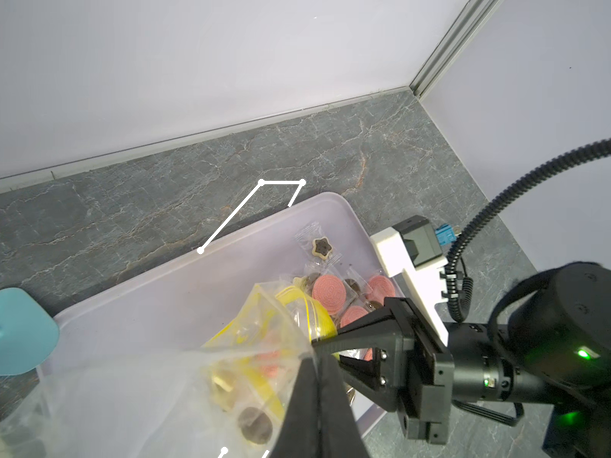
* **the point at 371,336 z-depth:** 19 centimeters
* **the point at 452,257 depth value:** 19 centimeters
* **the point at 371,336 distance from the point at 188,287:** 22 centimeters
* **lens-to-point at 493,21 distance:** 46 centimeters
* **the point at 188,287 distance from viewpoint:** 31 centimeters
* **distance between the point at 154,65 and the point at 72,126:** 12 centimeters
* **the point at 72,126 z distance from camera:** 30 centimeters
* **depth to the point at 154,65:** 29 centimeters
